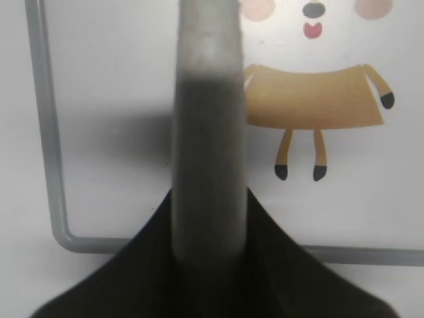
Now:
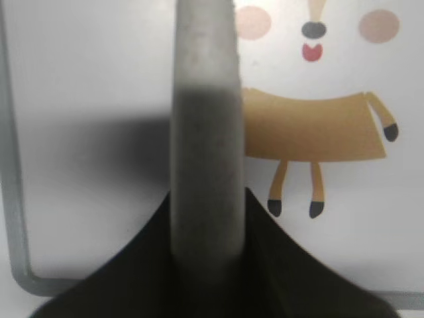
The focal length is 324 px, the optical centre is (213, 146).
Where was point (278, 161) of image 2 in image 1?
[284, 130]
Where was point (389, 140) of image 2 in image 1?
[386, 108]
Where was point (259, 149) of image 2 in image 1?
[266, 119]
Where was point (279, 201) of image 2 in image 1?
[285, 166]
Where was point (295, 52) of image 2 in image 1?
[297, 31]
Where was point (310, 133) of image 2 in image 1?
[312, 104]
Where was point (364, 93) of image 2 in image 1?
[361, 66]
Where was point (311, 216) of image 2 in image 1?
[315, 179]
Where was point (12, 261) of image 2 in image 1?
[53, 223]
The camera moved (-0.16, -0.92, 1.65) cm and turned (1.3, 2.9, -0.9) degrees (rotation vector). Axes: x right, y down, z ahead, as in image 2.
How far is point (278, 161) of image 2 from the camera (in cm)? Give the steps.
Same point in image 1: (284, 130)
Lens distortion: small
With the camera's turn undone = (284, 130) rotated by (-1.3, -2.9, 0.9) degrees = (267, 138)
Shift in y = 138 - 161 = -23 px
Pixels from centre = 138 - 146 = -8 px
Depth = (focal length * move down - pixels from centre * move ahead) / shift = (324 * (-0.92) - (-8) * 1.65) / (-23) = (-298.08 - (-13.2)) / (-23) = -284.88 / (-23) = 12.4 cm
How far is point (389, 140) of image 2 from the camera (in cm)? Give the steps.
Same point in image 1: (386, 108)
Lens distortion: small
With the camera's turn undone = (386, 108) rotated by (-1.3, -2.9, 0.9) degrees = (366, 119)
Shift in x = 366 - 389 = -23 px
Pixels from centre = 366 - 213 = 153 px
Depth = (focal length * move right - pixels from centre * move ahead) / shift = (324 * (-0.16) - 153 * 1.65) / (-23) = (-51.84 - 252.45) / (-23) = -304.29 / (-23) = 13.2 cm
